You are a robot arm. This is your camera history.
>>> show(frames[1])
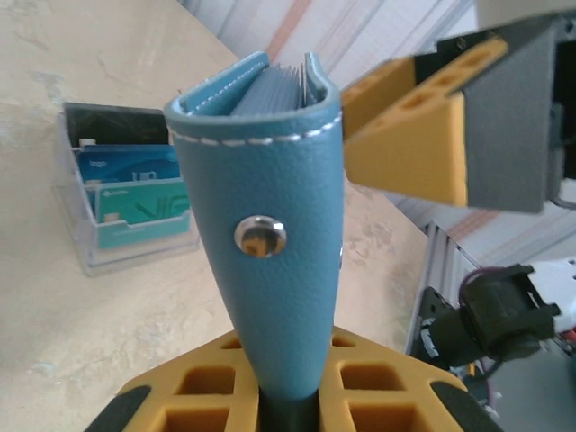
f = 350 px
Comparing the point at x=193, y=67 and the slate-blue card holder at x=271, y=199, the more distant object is the point at x=193, y=67.
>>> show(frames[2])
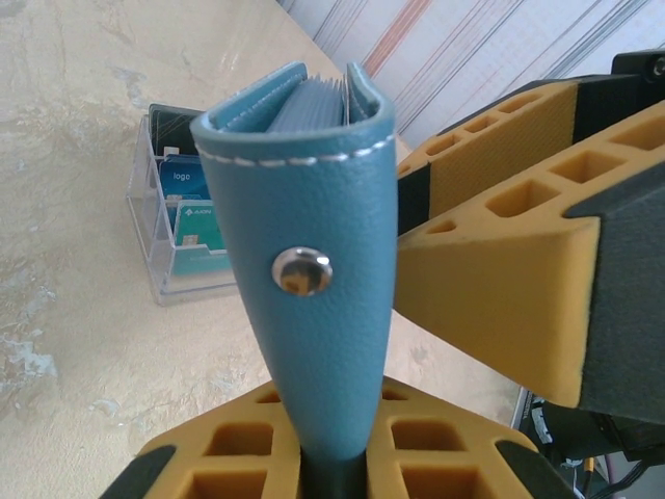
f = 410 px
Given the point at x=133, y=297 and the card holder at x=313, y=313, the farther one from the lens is the point at x=133, y=297.
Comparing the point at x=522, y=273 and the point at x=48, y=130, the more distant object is the point at x=48, y=130.
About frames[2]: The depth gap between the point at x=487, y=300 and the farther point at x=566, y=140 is 4 cm.
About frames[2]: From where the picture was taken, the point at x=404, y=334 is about 40 cm away.
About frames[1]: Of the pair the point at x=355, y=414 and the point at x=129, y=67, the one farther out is the point at x=129, y=67.
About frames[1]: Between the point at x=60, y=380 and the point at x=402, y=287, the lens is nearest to the point at x=60, y=380.
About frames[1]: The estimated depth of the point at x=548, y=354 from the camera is 64 cm.
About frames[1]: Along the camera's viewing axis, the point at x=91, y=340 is 25 cm out.
